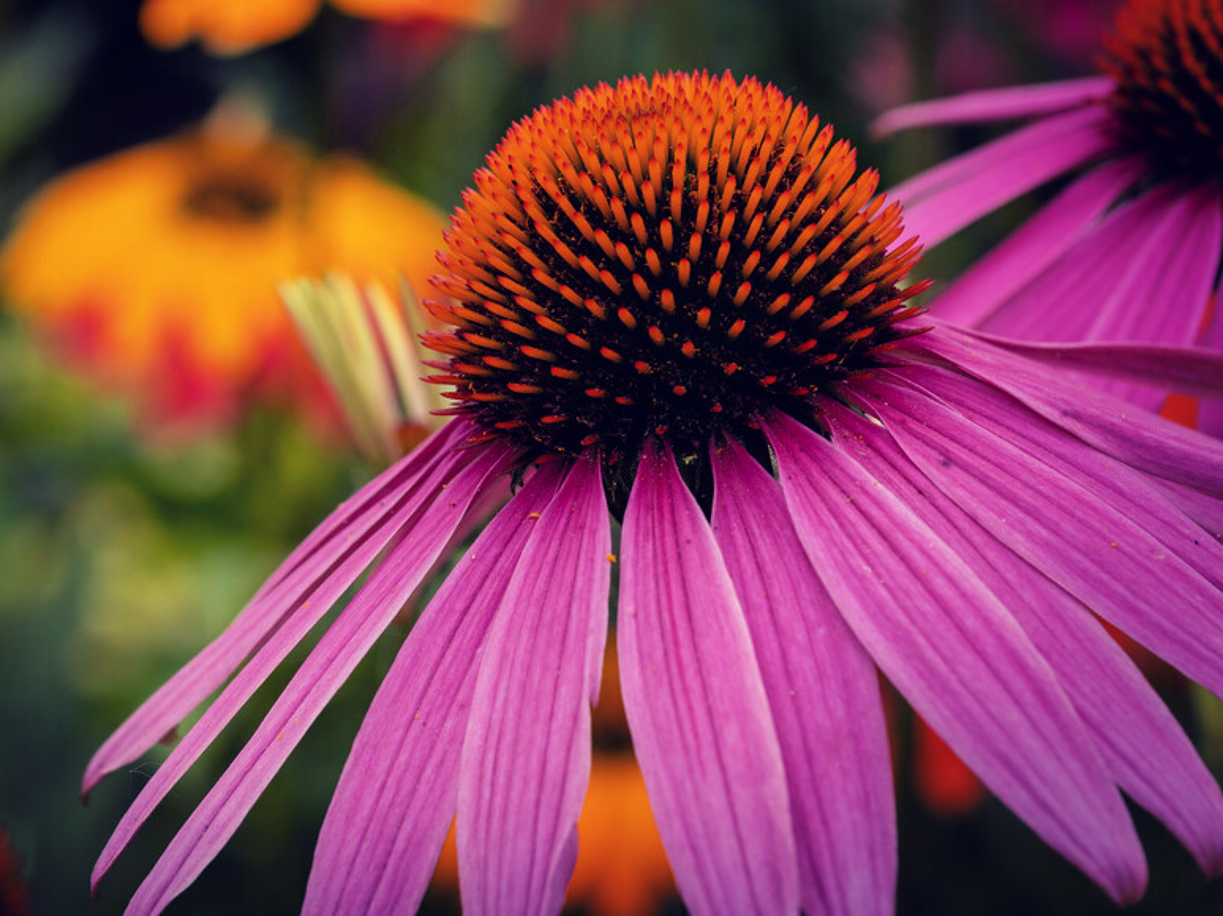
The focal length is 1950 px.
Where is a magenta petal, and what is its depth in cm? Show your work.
Pixel: (958, 657)
Edges: (768, 420), (1143, 891)
Apparent span = √((1143 - 768)² + (891 - 420)²) = 602 px
Actual span ≈ 3.8 cm
Distance = focal length · actual span / apparent span = 1950 · 3.8 / 602 = 12.3 cm
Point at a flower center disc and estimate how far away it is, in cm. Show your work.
Pixel: (666, 267)
Edges: (427, 335), (893, 210)
Apparent span = √((893 - 427)² + (335 - 210)²) = 482 px
Actual span ≈ 3.7 cm
Distance = focal length · actual span / apparent span = 1950 · 3.7 / 482 = 15.0 cm
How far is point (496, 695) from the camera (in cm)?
13.1
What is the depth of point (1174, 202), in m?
0.169
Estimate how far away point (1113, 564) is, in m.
0.131
